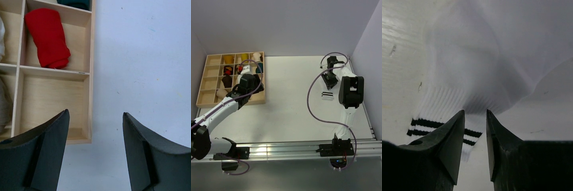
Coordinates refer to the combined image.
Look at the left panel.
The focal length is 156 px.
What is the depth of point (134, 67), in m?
0.343
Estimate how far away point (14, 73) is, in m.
0.253
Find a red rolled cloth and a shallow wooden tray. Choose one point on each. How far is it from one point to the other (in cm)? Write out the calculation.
Red rolled cloth: pixel (49, 37), depth ≈ 24.4 cm
Shallow wooden tray: pixel (90, 79), depth ≈ 25.9 cm
Gap in the image plane ≈ 9.1 cm
Depth gap = 25.9 - 24.4 = 1.5 cm
Total distance = √(gap in the image plane² + depth gap²) = √(9.1² + 1.5²) = 9.2 cm
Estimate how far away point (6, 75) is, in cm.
25.7
